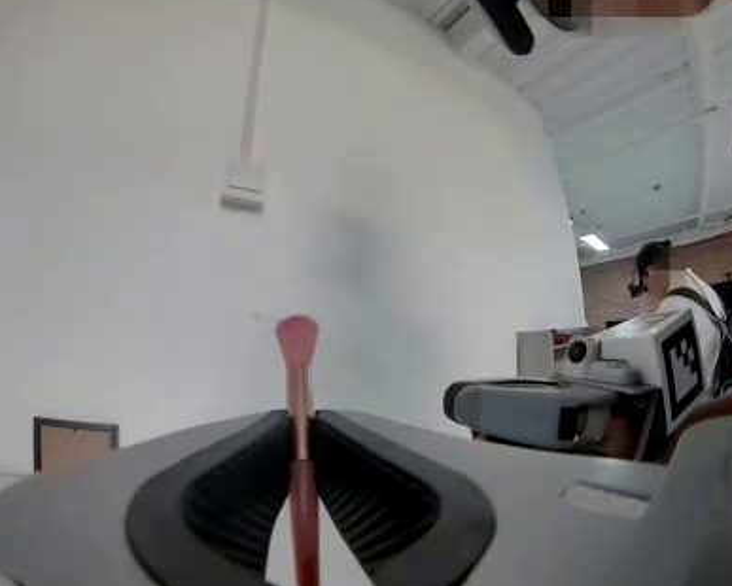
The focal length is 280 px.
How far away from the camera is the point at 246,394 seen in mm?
500

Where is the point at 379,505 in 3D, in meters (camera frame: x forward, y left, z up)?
(0.071, -0.006, -0.059)

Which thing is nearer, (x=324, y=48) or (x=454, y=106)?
(x=324, y=48)

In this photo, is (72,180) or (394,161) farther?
(394,161)

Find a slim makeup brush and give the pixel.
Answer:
[297,445]

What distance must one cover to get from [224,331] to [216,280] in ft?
0.331

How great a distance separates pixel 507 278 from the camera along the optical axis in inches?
43.20

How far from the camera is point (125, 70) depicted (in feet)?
1.296

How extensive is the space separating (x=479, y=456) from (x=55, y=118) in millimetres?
807

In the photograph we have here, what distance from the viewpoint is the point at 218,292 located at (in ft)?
1.620

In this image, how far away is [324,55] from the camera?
2.412 feet

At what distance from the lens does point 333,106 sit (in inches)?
28.36

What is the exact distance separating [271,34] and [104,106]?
1.782 feet

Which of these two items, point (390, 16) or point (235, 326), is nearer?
point (235, 326)

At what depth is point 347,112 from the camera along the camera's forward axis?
745mm

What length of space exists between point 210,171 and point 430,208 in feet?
2.106

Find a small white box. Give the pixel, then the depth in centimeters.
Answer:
[246,191], 50.4 centimeters

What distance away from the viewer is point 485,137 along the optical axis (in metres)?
1.218

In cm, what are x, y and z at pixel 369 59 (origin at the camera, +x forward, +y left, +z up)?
(85.6, -5.2, 83.7)
